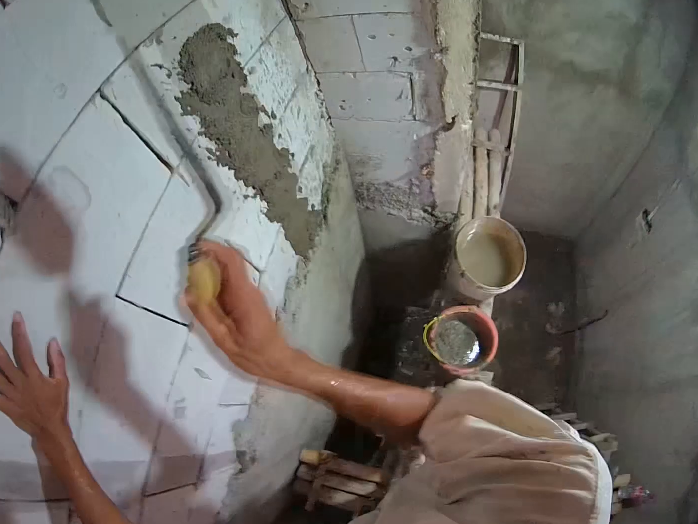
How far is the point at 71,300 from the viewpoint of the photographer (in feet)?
0.892

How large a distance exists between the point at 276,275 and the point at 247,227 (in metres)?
0.222

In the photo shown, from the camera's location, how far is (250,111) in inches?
23.48

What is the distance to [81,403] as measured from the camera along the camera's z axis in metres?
0.286

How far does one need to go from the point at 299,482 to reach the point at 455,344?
44.54 inches

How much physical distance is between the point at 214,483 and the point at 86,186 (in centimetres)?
86.0

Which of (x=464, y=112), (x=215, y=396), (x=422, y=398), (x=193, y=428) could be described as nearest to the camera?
(x=422, y=398)

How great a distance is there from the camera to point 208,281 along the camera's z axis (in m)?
0.239

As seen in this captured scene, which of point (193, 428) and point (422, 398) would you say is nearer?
point (422, 398)

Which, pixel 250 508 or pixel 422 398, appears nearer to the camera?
pixel 422 398

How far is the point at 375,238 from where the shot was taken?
1.821 m

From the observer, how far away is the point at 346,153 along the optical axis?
4.021 feet

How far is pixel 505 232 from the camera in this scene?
1.182m

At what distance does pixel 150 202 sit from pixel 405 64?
2.532 ft

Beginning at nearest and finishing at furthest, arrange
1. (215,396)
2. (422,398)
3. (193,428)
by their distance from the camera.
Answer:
1. (422,398)
2. (193,428)
3. (215,396)

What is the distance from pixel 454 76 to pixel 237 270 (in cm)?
83.0

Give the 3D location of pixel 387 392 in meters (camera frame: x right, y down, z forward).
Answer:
(0.048, 0.149, 0.328)

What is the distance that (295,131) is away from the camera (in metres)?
0.839

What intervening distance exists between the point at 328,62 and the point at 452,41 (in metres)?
0.389

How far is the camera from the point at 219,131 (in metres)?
0.509

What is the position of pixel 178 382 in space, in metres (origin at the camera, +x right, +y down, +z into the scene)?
(-0.339, 0.249, 0.518)

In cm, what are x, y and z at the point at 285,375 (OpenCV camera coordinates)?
(-5.8, 10.8, 27.2)

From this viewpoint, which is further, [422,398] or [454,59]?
[454,59]
